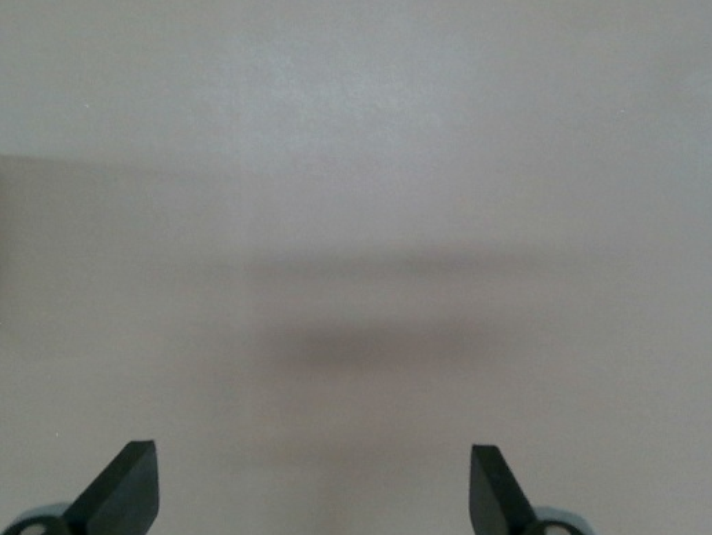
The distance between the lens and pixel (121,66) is 52.9 cm.
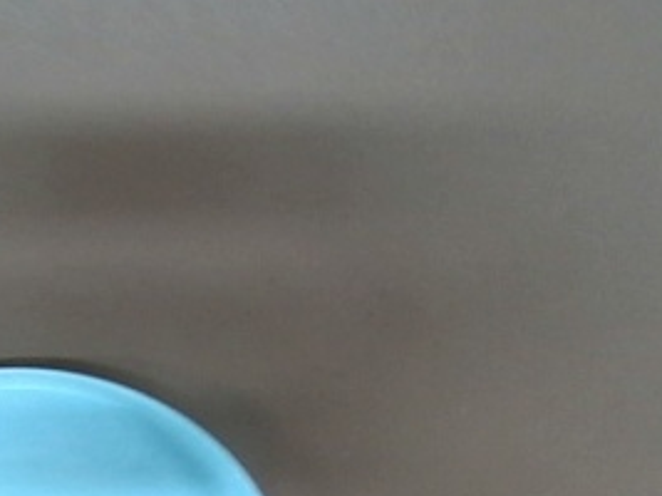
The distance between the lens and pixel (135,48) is 29.4 cm.
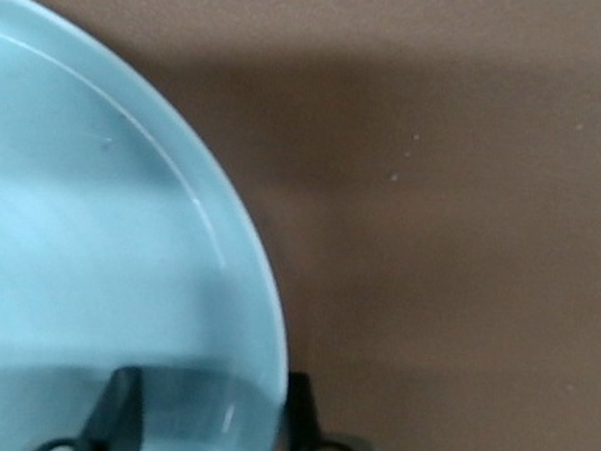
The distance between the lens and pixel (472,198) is 14.7 cm.
